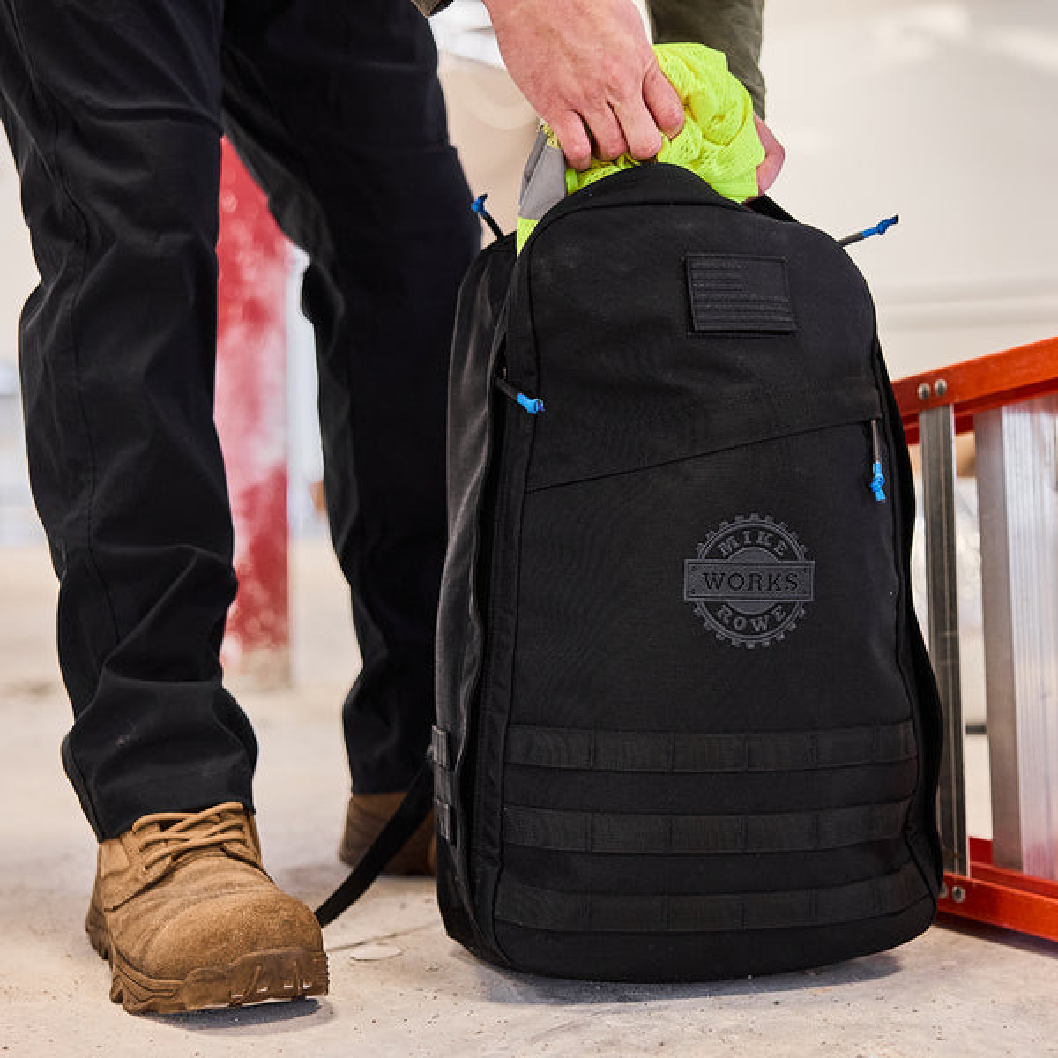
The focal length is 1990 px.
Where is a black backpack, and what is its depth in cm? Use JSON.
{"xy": [679, 602], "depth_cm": 127.9}
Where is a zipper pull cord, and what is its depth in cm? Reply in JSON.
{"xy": [877, 464], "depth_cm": 132.4}
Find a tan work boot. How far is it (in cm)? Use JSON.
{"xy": [200, 917], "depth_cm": 124.2}
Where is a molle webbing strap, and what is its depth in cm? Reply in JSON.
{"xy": [707, 908], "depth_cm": 127.7}
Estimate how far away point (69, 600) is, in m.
1.370
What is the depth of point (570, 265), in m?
1.291
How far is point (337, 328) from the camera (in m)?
1.653
